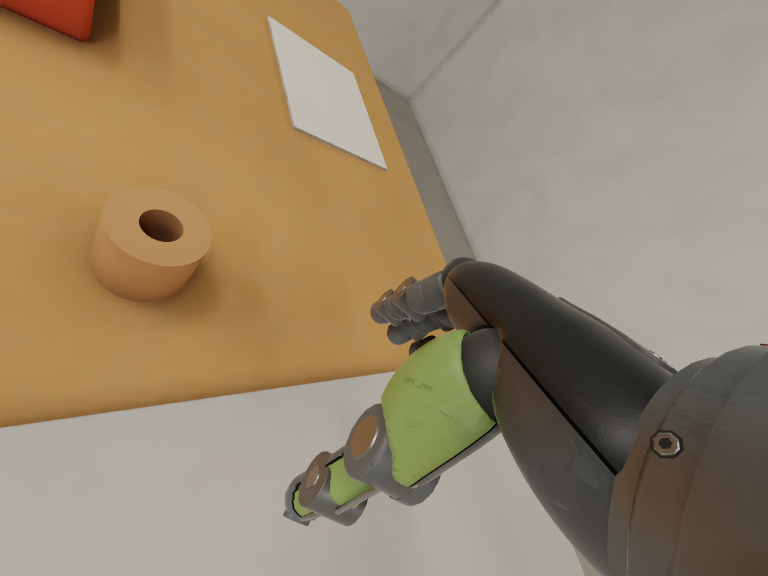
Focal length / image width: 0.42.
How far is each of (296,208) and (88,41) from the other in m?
0.258

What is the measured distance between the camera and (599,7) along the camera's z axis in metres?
2.183

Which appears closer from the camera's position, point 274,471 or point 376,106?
point 274,471

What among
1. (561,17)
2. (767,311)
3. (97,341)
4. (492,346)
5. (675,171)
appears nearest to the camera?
(492,346)

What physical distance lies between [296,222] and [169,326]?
201 millimetres

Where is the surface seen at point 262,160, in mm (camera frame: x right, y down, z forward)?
(-157, -165, 440)

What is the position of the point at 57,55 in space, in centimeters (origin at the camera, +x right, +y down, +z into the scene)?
(-30.5, -21.8, 31.9)

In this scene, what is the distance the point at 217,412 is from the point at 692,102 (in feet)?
8.536

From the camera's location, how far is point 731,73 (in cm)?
172.4

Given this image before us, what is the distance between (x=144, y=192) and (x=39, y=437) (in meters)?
0.166

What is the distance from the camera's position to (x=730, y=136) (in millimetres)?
1708

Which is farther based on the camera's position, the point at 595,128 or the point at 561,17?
the point at 561,17

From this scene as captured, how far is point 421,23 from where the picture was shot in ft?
8.864

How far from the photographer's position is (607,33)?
213.8cm

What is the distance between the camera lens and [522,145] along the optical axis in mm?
2473

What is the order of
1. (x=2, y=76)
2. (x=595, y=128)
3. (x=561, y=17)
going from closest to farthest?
(x=2, y=76) < (x=595, y=128) < (x=561, y=17)

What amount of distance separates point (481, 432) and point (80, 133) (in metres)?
0.401

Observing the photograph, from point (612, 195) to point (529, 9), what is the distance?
1600 mm

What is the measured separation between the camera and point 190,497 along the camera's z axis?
0.225 meters

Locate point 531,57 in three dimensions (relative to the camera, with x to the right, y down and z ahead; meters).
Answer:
(1.071, -1.674, 2.478)

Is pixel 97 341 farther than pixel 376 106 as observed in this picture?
No

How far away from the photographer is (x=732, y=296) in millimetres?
1659

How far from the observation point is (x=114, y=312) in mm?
256
